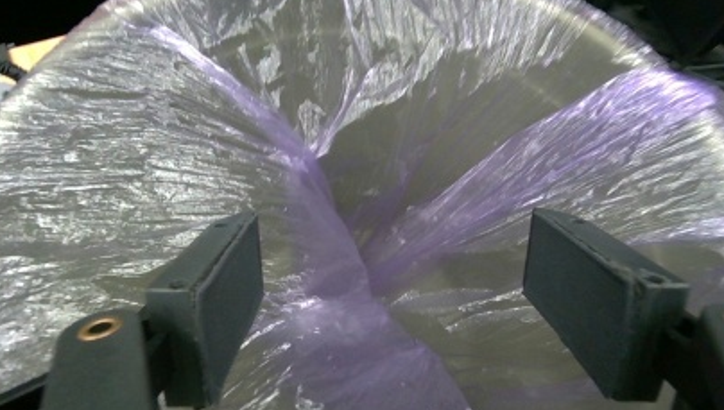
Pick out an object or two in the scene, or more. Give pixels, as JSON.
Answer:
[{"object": "purple bag", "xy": [357, 256]}]

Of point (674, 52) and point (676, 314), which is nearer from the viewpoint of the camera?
point (676, 314)

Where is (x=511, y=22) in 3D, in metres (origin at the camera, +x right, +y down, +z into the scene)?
(0.062, -0.076, 0.162)

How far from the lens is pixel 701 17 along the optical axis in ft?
4.296

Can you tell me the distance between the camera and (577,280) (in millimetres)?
81

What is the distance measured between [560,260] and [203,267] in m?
0.075

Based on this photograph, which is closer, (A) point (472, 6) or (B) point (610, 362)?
(B) point (610, 362)

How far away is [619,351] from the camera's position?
6.9 cm

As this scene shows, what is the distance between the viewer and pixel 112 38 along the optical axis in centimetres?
13.4

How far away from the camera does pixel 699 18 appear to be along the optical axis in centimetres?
132.0

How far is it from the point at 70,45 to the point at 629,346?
174 mm

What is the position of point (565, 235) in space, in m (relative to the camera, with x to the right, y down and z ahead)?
(0.045, 0.007, 0.085)

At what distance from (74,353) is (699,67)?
2073 mm

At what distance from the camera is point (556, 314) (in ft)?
0.290

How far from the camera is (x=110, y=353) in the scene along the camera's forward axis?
2.14 inches

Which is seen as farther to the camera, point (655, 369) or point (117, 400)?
point (655, 369)

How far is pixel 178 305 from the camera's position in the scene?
63 mm
